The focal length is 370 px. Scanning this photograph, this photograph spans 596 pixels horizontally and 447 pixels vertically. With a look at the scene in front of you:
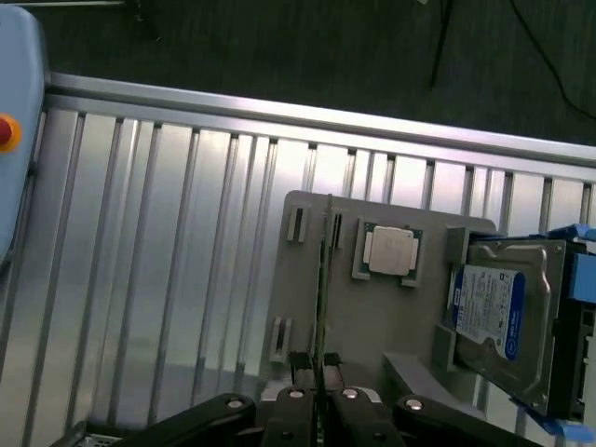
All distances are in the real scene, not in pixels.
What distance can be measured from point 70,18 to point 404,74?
1153 millimetres

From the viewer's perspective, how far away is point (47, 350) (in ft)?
1.161

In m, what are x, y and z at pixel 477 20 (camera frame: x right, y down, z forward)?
(0.620, -0.713, 1.248)

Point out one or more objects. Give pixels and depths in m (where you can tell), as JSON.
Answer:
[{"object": "blue-labelled hard drive", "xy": [499, 313], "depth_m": 0.255}, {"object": "square silver processor", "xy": [387, 250], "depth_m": 0.337}, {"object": "grey fixture", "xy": [307, 307], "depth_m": 0.348}, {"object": "ram", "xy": [323, 279]}]

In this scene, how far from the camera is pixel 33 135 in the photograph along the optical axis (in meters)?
0.347

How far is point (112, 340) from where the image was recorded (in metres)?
0.358

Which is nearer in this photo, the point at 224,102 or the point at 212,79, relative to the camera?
the point at 224,102

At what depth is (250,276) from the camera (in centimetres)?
36.0

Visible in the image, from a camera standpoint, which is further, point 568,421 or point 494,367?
point 494,367

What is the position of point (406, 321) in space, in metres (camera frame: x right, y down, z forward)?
(0.104, 0.089, 0.347)

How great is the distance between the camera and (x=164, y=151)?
36.8 centimetres

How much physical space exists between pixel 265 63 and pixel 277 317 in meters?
1.087

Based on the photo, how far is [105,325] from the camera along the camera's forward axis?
14.11 inches

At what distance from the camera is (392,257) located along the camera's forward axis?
33.7 centimetres

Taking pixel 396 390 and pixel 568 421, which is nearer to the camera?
pixel 568 421

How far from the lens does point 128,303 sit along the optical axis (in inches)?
14.20

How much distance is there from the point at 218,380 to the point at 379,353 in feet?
0.517

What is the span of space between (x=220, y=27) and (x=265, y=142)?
1077 millimetres
